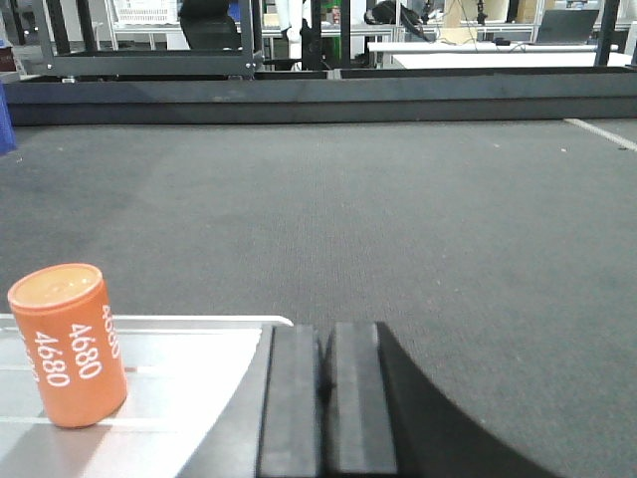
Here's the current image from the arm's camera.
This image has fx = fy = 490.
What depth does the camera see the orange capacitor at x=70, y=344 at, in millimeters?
259 mm
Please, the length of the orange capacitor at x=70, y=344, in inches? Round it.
4 in
